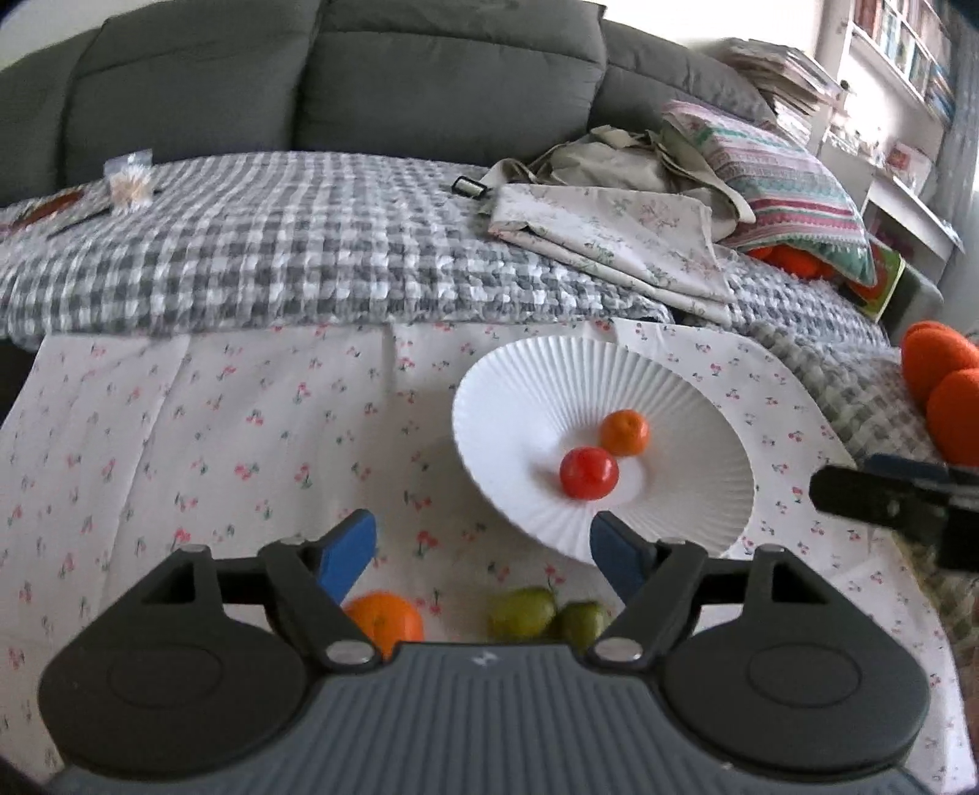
Query: How wide is the small orange @ column 625, row 433 where the fingers would close on it? Measure in centimetres. Use a full sentence.
Result: The small orange @ column 625, row 433 has a width of 3.8 cm.
